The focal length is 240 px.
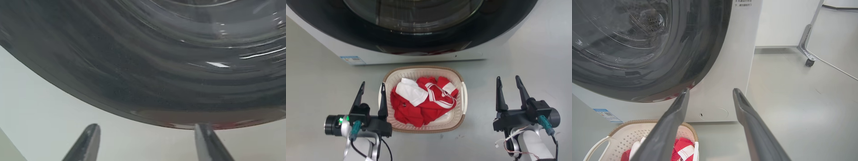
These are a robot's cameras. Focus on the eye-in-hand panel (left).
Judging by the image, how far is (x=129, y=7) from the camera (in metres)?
0.26

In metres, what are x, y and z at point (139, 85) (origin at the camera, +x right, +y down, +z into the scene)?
(-0.003, 0.006, 0.273)

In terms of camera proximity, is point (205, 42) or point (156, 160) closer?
point (205, 42)

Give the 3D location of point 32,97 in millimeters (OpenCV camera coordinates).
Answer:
(-144, 22, 314)

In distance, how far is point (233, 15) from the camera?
278mm

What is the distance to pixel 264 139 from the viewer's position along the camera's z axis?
0.39 metres

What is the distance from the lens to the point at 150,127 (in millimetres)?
350

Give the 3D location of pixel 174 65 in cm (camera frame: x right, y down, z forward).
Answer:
(3.5, -1.6, 27.1)

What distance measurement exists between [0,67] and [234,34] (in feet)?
0.88

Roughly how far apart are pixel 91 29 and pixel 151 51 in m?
0.07

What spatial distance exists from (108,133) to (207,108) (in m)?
0.15

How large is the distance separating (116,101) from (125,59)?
0.05m

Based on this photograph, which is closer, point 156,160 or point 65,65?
point 65,65

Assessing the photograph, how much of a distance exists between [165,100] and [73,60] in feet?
0.36

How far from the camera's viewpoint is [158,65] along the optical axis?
0.27 m

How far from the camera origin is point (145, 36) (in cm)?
26.6

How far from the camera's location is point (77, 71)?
26.2cm

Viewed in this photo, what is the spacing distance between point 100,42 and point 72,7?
40mm

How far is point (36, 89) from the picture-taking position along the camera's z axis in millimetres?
307

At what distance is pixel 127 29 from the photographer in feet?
0.86

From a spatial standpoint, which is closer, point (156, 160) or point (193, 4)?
point (193, 4)
